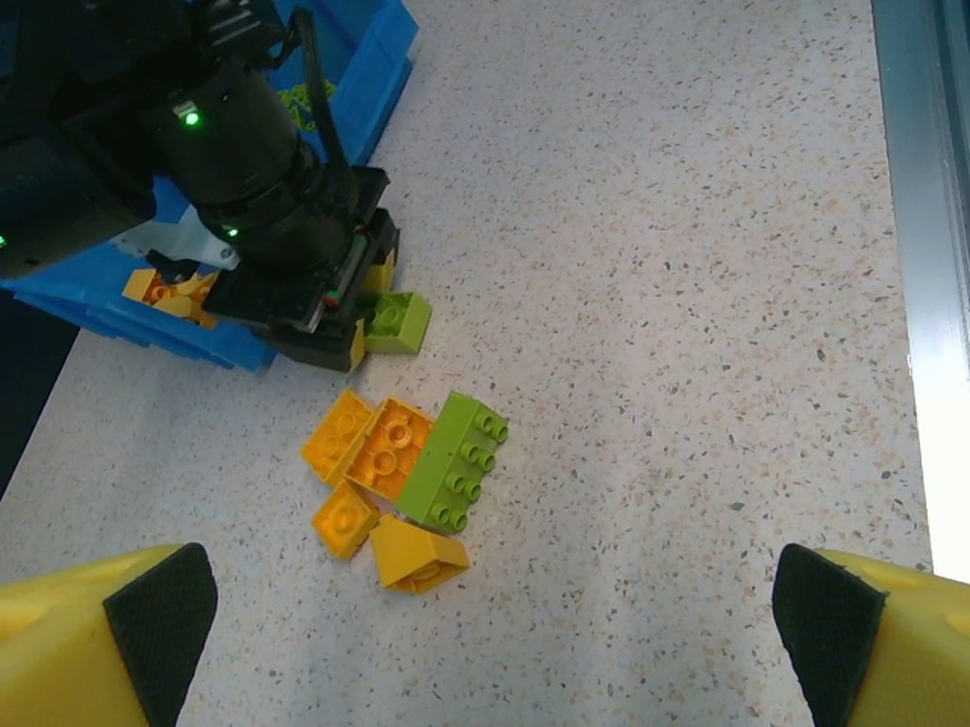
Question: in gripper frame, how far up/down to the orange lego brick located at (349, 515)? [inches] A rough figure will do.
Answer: 6 down

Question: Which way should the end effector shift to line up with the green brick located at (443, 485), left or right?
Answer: left

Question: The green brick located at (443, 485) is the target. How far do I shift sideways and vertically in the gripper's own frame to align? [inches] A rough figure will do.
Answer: 1 left, then 4 down

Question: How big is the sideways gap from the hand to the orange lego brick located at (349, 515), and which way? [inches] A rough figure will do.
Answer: 3 left

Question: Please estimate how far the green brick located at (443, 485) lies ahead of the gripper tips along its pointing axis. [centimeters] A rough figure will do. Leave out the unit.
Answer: 15

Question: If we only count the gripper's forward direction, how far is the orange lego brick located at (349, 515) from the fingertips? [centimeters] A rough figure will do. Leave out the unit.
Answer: 18

